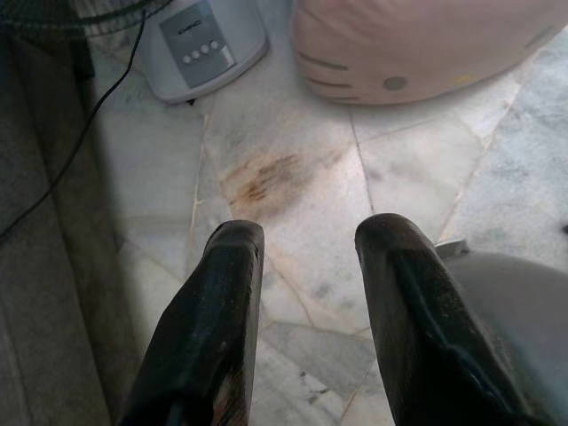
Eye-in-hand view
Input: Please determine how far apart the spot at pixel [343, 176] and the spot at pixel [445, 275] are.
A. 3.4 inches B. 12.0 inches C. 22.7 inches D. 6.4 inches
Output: C.
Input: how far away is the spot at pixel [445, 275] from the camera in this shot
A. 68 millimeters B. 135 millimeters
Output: A.
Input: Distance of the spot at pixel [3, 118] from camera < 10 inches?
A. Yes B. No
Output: B.
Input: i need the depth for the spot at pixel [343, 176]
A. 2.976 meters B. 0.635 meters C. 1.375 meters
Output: B.
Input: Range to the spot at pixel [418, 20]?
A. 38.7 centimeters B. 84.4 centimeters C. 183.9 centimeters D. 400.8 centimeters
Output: A.
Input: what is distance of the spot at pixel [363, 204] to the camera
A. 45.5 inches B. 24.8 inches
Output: B.
